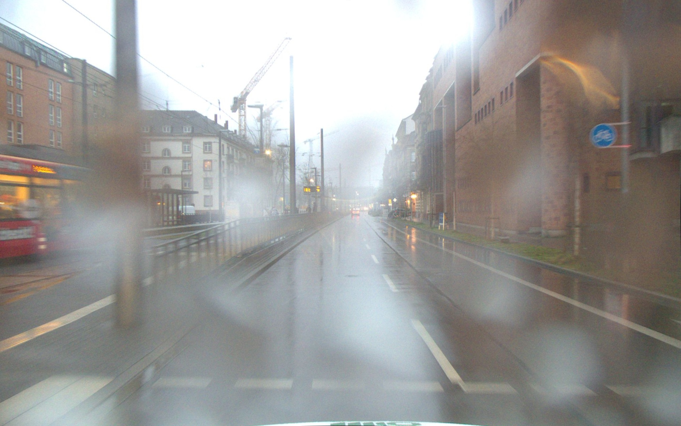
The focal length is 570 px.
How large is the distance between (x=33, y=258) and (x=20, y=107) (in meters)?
51.4

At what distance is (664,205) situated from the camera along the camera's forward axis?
97.3 ft

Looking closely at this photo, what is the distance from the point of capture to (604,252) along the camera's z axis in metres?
14.9

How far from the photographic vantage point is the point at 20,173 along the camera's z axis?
53.4 feet

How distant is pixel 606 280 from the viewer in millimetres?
13186

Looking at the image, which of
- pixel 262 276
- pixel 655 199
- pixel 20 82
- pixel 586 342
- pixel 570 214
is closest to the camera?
pixel 586 342

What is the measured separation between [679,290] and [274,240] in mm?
13050

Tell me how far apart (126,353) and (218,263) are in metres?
5.43

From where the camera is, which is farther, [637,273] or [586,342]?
[637,273]

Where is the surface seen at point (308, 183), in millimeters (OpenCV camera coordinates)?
(-3112, -2053, 47453)

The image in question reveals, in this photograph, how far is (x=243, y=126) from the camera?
19.5 meters

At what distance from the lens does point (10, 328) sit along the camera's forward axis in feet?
24.0

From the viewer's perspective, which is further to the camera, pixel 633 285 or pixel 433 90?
pixel 433 90

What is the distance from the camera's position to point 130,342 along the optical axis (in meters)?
6.72

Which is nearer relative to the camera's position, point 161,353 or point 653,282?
point 161,353

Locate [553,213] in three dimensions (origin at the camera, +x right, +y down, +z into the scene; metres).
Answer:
(10.09, 0.18, 27.85)

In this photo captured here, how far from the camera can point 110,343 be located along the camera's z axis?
6.65m

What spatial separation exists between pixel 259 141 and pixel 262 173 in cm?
106

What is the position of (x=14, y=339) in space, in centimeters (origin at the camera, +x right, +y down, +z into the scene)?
(-388, 144, 670)

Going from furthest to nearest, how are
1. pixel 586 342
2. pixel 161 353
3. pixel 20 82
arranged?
pixel 20 82 → pixel 586 342 → pixel 161 353

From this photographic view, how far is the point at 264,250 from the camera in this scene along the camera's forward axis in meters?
17.9

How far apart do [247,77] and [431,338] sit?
14138 millimetres

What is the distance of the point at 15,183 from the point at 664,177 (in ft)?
95.7
